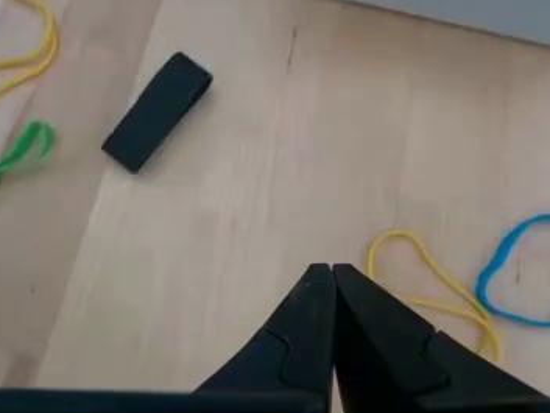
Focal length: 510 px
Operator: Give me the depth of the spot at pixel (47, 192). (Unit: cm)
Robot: 23.3 centimeters
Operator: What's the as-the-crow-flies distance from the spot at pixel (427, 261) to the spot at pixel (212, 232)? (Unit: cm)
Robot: 9.8 centimeters
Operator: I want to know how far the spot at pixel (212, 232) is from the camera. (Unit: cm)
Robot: 23.1 centimeters
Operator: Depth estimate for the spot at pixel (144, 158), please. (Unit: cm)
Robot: 23.2 centimeters
